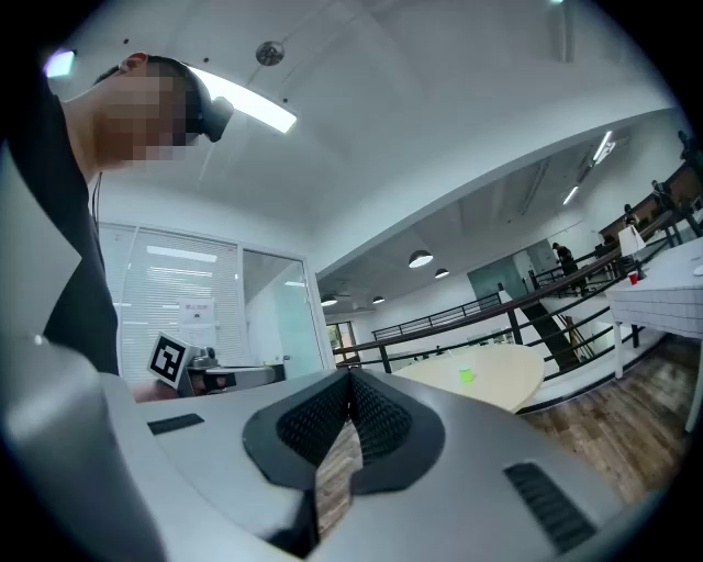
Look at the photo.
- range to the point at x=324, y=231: 8.5 ft
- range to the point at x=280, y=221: 7.7 ft
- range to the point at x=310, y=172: 7.5 ft
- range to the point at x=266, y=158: 6.1 ft
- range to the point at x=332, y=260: 7.8 ft
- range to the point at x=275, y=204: 7.8 ft
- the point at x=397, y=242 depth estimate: 16.9 ft
